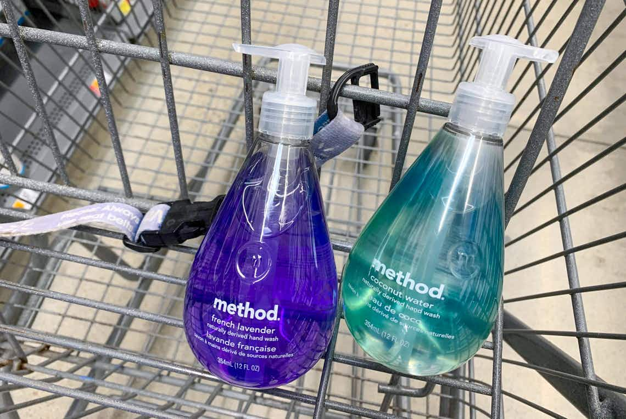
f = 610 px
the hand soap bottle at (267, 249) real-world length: 181 millimeters
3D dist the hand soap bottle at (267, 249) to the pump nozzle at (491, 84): 140 millimeters
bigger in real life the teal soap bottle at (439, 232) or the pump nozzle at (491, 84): the teal soap bottle
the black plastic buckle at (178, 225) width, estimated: 26 millimeters
